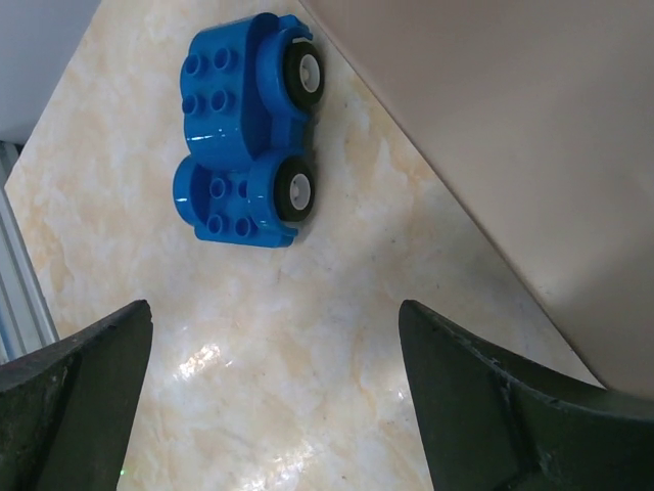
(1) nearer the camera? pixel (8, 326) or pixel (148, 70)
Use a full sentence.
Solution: Comparing how far pixel (8, 326) and pixel (148, 70) are from the camera, the nearer is pixel (148, 70).
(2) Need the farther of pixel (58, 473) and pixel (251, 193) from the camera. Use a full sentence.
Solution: For pixel (58, 473) versus pixel (251, 193), the deeper object is pixel (251, 193).
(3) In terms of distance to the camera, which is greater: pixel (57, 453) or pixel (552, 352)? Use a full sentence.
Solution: Of pixel (57, 453) and pixel (552, 352), the one with the larger depth is pixel (552, 352).
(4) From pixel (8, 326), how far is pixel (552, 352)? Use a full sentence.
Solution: The vector from pixel (8, 326) to pixel (552, 352) has a length of 38.2 centimetres.
